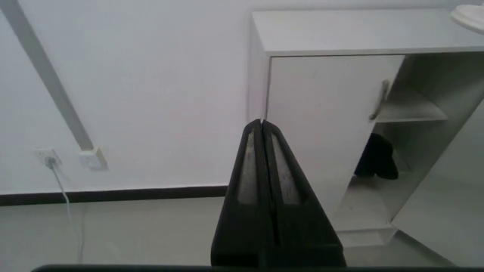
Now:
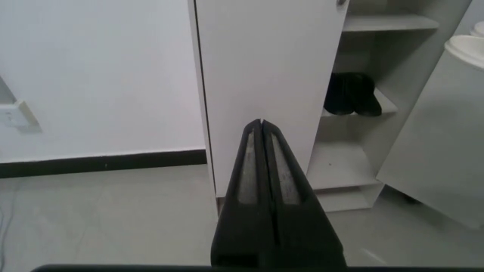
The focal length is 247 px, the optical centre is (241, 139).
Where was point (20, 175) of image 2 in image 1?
[88, 201]
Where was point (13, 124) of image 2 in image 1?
[93, 165]
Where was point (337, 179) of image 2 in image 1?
[359, 222]
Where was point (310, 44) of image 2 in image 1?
[350, 144]
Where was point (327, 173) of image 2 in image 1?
[350, 216]
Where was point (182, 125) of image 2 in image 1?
[227, 167]
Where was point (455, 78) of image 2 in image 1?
[462, 165]
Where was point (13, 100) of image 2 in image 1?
[92, 148]
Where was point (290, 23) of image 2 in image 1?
[338, 134]
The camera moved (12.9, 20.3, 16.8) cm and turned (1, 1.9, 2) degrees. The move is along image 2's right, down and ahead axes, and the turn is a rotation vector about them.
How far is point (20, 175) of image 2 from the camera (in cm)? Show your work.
Same point in image 1: (88, 201)
Lens distortion: small
With the camera's turn undone = (88, 201) rotated by (-1, -1.9, -2) degrees = (78, 213)
Disparity in x = 78 - 20 = 58 px
Pixels from centre = 78 - 241 = -163 px
Depth = (focal length * move right - pixels from centre * move ahead) / disparity = (247 * 12.9 - (-163) * 16.8) / 58 = (3186.3 - (-2738.4)) / 58 = 5924.7 / 58 = 102.1 cm
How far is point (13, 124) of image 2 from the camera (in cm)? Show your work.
Same point in image 1: (93, 165)
Lens distortion: small
With the camera's turn undone = (93, 165) rotated by (-1, -1.9, -2) degrees = (82, 175)
Disparity in x = 82 - 13 = 69 px
Pixels from centre = 82 - 241 = -159 px
Depth = (focal length * move right - pixels from centre * move ahead) / disparity = (247 * 12.9 - (-159) * 16.8) / 69 = (3186.3 - (-2671.2)) / 69 = 5857.5 / 69 = 84.9 cm
